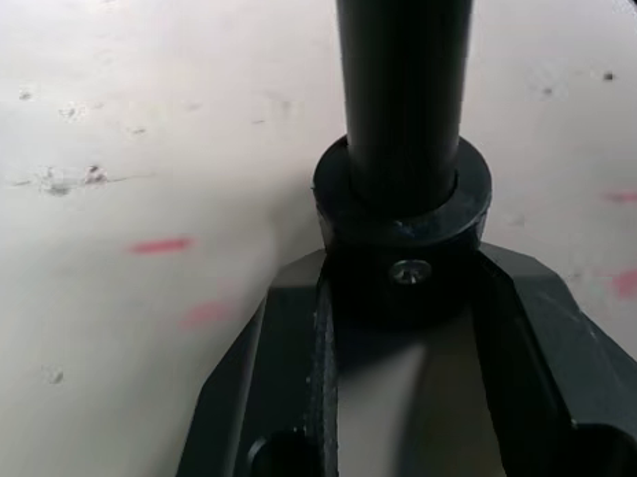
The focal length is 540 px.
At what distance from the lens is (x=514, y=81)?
0.139 metres

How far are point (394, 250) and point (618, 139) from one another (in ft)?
0.265

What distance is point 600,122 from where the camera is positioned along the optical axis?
0.422 ft

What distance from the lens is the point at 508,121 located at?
0.130 meters

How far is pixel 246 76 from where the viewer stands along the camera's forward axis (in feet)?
0.483

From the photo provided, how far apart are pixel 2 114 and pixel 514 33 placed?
143 mm

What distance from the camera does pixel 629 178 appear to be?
11.7 cm

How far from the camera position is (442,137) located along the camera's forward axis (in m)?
0.071

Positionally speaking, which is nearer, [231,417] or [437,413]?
[231,417]

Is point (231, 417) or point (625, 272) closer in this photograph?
point (231, 417)

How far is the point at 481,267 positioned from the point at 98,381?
7.0 centimetres

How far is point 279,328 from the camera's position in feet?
0.241

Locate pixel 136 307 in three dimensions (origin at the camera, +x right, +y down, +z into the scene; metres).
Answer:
(-0.035, 0.013, 0.108)

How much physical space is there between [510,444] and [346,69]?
0.056 m

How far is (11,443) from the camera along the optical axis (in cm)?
9.5

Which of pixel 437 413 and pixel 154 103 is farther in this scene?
pixel 154 103

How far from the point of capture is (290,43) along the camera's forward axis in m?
0.155

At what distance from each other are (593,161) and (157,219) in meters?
0.100

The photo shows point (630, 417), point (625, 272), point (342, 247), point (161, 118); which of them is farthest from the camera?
point (161, 118)

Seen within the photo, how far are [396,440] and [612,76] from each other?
11.2 cm

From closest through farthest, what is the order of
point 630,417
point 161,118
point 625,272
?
point 630,417, point 625,272, point 161,118

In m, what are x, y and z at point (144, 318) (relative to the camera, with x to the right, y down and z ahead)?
(-0.033, 0.015, 0.106)

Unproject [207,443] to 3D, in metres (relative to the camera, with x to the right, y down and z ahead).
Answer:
(-0.012, 0.023, 0.063)
